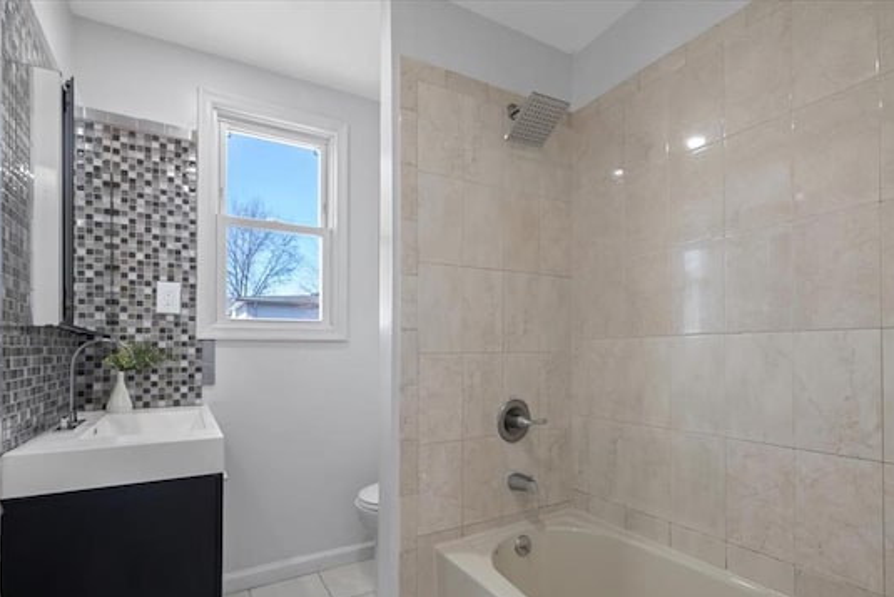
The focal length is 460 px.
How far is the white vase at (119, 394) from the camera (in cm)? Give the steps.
Endpoints: (119, 371), (119, 413)
Real size ≈ 18.2 cm
Apparent size = 413 − 371 = 42 px
Distance from the camera = focal length × real size / apparent size = 460 × 18.2 / 42 = 199.3 cm
